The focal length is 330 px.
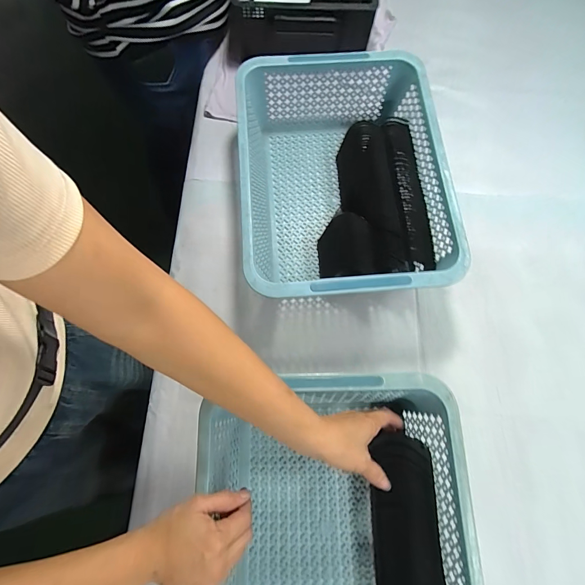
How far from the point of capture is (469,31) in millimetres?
701

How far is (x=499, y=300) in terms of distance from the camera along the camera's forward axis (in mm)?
532

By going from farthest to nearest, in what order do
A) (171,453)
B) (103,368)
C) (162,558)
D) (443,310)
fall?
(443,310)
(171,453)
(103,368)
(162,558)

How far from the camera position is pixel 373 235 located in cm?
49.9

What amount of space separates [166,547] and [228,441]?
0.13 metres

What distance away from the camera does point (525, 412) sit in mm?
489

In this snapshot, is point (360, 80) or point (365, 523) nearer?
point (365, 523)

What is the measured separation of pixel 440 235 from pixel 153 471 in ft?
1.72

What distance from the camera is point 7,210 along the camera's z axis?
0.16 meters

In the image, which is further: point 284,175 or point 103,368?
point 284,175

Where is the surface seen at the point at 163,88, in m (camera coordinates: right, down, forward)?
(-0.245, -0.387, 0.624)

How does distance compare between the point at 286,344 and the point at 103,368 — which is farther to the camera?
the point at 286,344

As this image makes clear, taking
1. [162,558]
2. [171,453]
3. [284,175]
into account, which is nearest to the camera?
[162,558]

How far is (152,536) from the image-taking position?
0.31 m

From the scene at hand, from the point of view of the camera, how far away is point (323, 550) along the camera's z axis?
43.5cm

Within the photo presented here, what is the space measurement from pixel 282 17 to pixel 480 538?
33.50 inches

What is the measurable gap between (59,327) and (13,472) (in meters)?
0.14

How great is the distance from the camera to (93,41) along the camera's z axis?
0.57m

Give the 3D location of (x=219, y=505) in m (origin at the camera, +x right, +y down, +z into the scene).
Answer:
(-0.074, 0.218, 0.336)

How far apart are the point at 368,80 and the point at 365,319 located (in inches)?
15.74

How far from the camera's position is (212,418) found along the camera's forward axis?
0.37m

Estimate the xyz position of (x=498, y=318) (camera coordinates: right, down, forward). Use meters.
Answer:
(0.329, 0.041, 0.525)

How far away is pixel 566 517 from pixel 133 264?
0.63 meters
